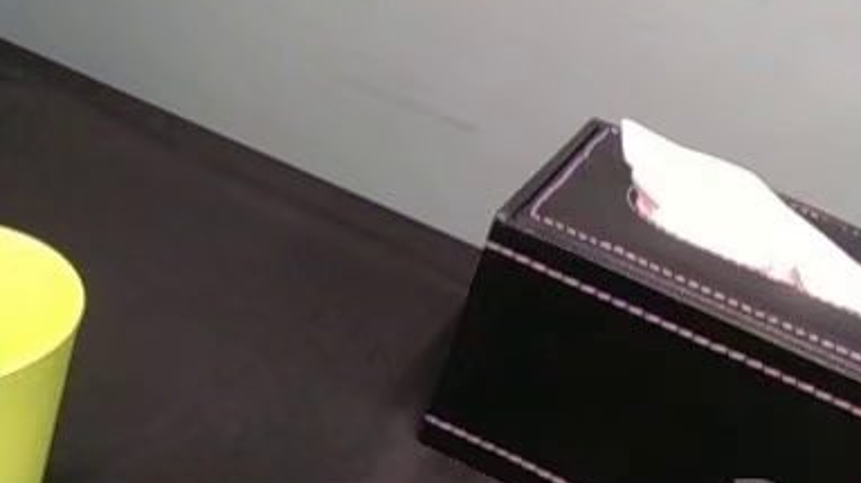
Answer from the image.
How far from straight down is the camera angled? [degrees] 61°.
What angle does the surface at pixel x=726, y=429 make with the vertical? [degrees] 0°.
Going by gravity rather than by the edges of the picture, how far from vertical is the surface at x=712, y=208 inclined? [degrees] 45°.
